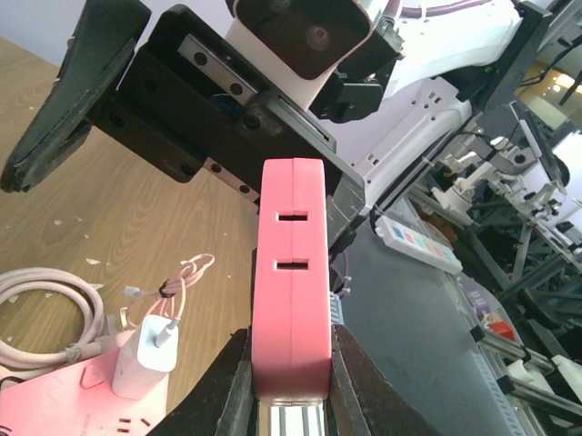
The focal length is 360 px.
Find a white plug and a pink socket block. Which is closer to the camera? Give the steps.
White plug: pixel (144, 362), depth ≈ 23.2 cm
Pink socket block: pixel (292, 317), depth ≈ 7.4 cm
Depths: 7.4 < 23.2
Answer: pink socket block
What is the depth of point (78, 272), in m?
0.359
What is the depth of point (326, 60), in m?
0.139
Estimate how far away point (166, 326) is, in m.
0.243
